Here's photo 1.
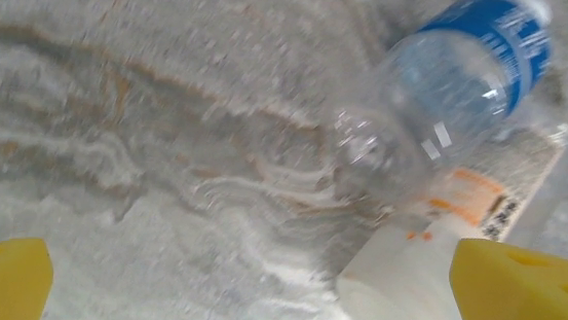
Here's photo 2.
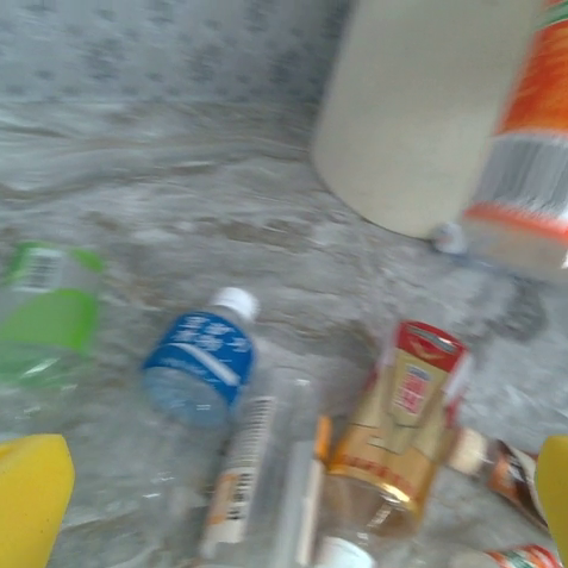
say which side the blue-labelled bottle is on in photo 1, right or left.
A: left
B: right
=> B
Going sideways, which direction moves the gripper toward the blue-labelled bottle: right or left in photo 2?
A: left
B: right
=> A
